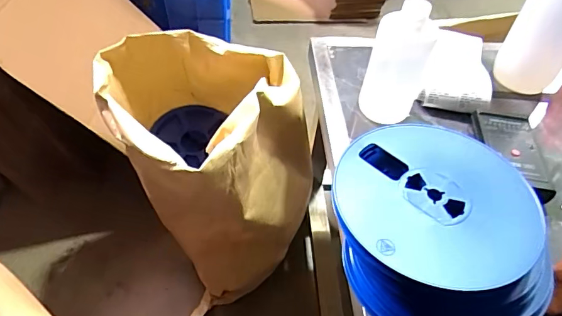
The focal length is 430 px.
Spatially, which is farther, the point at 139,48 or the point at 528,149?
the point at 139,48

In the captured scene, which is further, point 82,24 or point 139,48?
point 82,24

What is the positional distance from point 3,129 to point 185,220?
442mm

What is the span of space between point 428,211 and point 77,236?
0.79 metres

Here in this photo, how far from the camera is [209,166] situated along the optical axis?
507 mm

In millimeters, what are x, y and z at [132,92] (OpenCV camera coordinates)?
(-283, -126, 805)

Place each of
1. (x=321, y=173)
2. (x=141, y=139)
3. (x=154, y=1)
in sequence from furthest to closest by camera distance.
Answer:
(x=154, y=1), (x=321, y=173), (x=141, y=139)

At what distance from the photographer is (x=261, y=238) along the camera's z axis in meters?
0.67

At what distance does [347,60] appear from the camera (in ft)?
2.23

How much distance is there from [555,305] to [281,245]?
41.4 cm

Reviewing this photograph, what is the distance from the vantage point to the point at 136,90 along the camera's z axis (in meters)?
0.81

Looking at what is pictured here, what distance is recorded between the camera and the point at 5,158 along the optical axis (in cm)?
86.8

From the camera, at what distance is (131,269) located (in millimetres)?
891

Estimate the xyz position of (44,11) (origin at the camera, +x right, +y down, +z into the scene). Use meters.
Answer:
(-0.465, -0.287, 0.820)

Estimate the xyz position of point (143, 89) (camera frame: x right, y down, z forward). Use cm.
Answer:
(-26.2, -13.1, 80.7)

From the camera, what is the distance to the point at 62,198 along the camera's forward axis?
937 millimetres

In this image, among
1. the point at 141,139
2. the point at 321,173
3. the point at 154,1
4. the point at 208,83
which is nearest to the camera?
the point at 141,139

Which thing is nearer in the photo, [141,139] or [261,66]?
[141,139]

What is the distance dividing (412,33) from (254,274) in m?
0.48

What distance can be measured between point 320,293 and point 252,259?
0.20m

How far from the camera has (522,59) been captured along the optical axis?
62.1 centimetres

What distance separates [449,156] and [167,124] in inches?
23.43

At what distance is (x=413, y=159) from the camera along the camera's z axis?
1.332 feet
